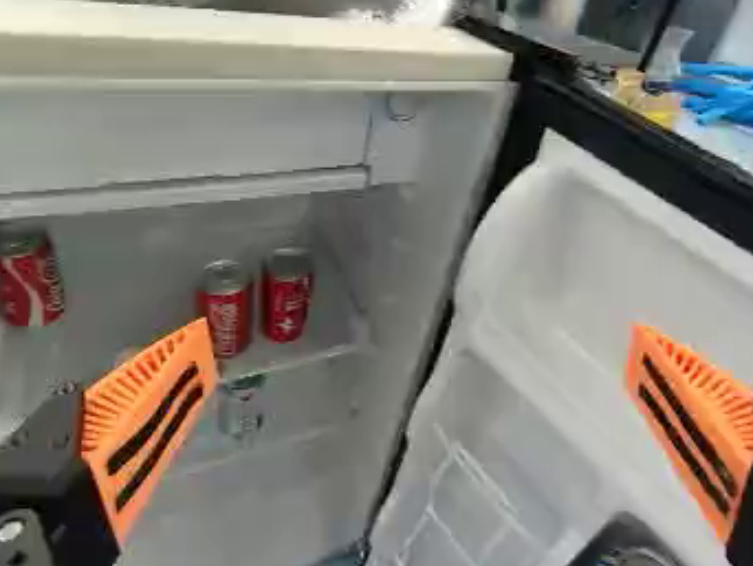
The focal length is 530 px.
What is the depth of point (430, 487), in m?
0.49
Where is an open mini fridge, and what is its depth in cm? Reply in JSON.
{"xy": [104, 38], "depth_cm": 25.3}
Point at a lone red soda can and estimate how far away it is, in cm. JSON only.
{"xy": [27, 280], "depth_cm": 53.2}
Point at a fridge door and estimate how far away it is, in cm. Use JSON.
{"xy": [644, 256], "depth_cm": 34.1}
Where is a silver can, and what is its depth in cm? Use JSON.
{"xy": [238, 406], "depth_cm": 65.6}
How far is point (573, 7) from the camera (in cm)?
327.9
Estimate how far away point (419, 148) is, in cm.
49.5
